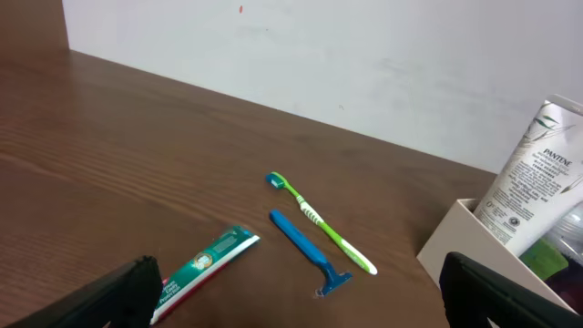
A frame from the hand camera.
Looking down the gripper's axis, the fingertips are behind the long blue handle at pixel <312, 253> by 6.2in.
With the gripper as reference, the teal toothpaste tube at pixel <238, 238> sits to the left.
Measured sideways from the fingers, the position of the toothbrush at pixel <274, 178> is 1.0in left.
The forward offset of the white Pantene tube at pixel <535, 191> from the gripper's fingertips along the gripper's pointing direction is 5.9in.
The forward offset of the toothbrush at pixel <274, 178> from the gripper's fingertips along the gripper's pointing direction is 11.1in.
The teal toothpaste tube at pixel <238, 238> appears at a camera distance of 11.7in.
